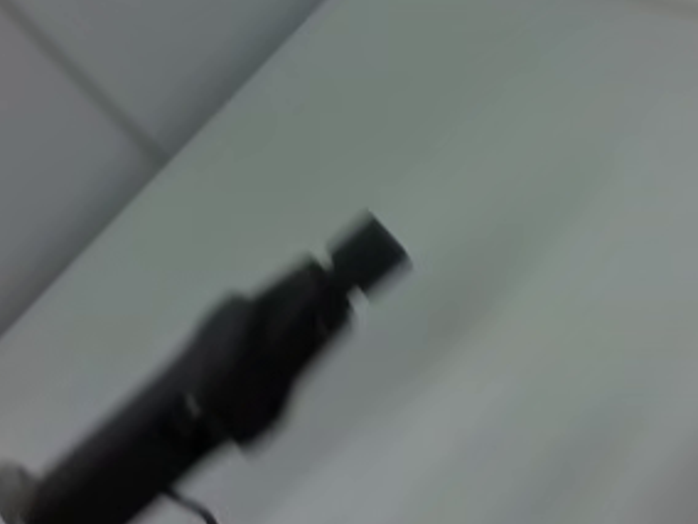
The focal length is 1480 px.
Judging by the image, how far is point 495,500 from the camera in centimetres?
56.0

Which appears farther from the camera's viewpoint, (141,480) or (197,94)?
(197,94)

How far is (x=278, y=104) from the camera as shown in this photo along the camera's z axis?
85.1cm

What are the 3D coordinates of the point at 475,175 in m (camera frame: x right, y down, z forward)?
(0.059, -0.041, 0.698)

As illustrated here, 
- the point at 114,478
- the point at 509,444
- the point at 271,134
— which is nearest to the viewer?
the point at 114,478

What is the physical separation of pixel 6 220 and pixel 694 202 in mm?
425

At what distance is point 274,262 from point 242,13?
210 millimetres

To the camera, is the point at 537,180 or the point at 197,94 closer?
the point at 537,180

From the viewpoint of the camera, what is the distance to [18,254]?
2.858 ft

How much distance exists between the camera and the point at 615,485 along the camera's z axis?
0.531m

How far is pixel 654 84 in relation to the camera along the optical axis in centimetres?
66.3

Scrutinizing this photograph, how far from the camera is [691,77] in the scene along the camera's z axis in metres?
0.652

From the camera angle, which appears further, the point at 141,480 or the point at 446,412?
the point at 446,412

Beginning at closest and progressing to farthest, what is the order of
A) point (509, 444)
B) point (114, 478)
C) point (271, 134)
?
point (114, 478)
point (509, 444)
point (271, 134)

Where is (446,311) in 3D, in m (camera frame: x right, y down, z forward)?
(0.042, 0.021, 0.647)

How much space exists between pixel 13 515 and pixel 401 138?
35.4 centimetres

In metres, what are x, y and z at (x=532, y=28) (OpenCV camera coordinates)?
(0.092, -0.118, 0.750)

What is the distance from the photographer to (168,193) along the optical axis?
0.860 metres

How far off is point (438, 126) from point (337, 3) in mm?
175

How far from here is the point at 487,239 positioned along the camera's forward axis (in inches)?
26.09

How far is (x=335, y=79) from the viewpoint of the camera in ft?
2.729

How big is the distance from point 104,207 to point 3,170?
0.068m

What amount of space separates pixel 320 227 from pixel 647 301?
8.38 inches
